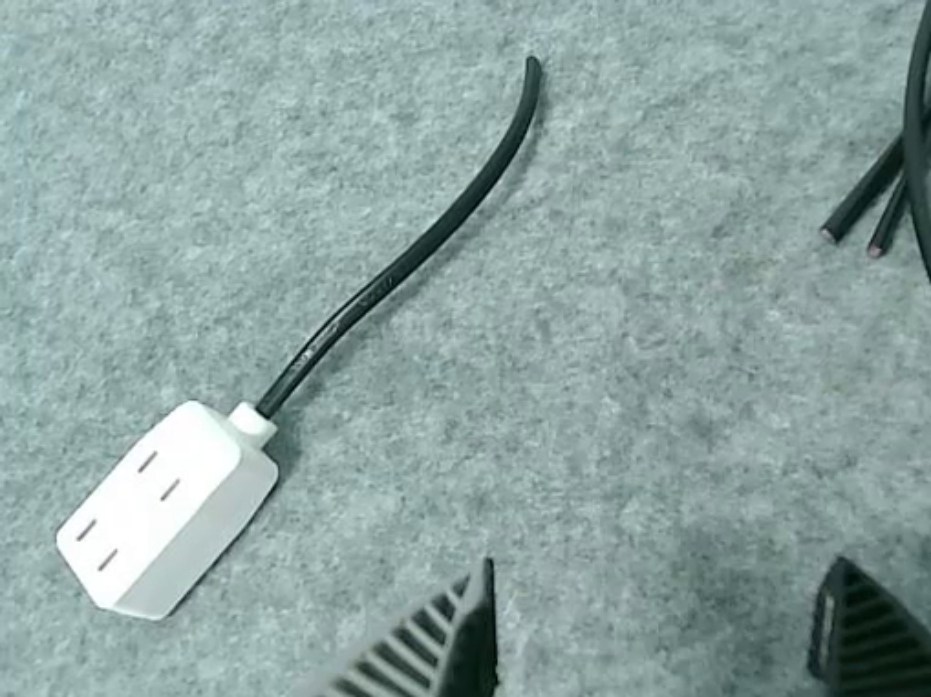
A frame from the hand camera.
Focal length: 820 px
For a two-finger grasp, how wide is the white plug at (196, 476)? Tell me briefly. Something like 3.3 centimetres.
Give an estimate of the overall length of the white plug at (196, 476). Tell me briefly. Best guess, 5.7 centimetres.
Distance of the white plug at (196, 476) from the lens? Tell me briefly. It's about 19.6 centimetres away.
